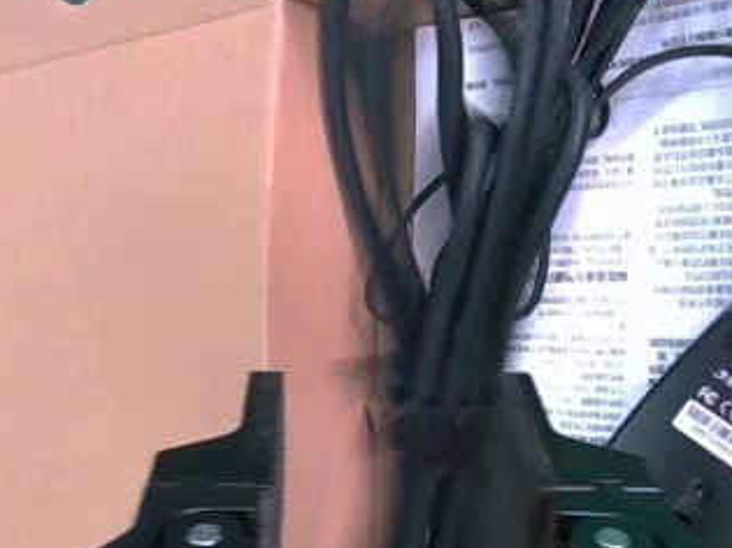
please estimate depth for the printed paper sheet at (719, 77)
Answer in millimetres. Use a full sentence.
From the lens, the printed paper sheet at (719, 77) is about 274 millimetres away.
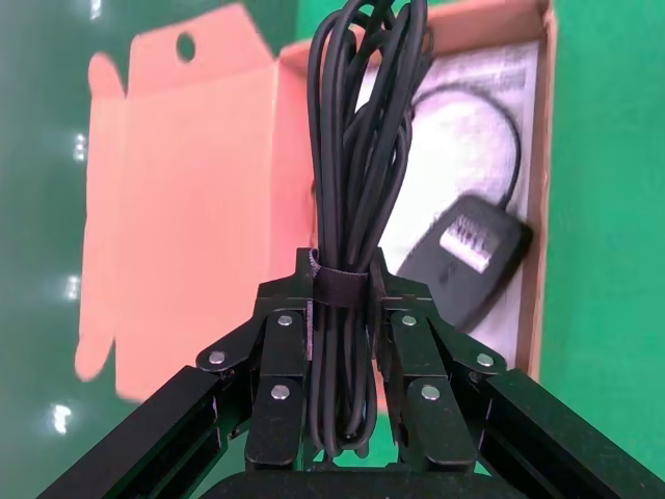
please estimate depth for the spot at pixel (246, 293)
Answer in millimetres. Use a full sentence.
From the lens, the spot at pixel (246, 293) is about 327 millimetres away.
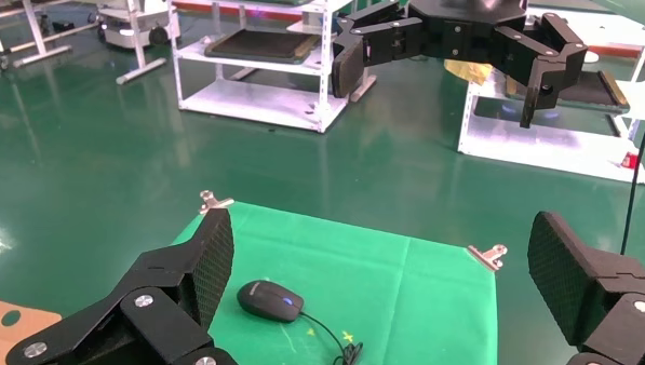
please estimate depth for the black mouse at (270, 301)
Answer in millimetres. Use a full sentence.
From the lens, the black mouse at (270, 301) is about 712 millimetres away.
